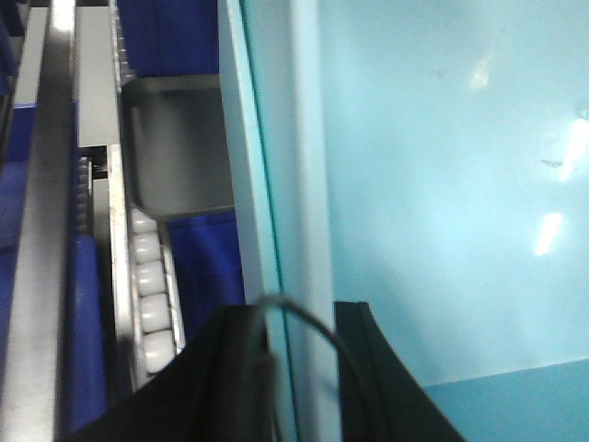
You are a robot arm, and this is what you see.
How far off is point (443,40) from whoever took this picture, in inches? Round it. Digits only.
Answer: 8
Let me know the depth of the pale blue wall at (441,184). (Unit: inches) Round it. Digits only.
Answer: 8
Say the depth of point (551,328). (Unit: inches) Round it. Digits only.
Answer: 9
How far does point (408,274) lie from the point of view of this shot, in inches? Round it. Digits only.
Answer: 8
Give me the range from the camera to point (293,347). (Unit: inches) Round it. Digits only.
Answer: 4
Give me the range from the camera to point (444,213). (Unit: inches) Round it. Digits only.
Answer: 8
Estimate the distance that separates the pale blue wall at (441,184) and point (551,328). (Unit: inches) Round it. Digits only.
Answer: 4
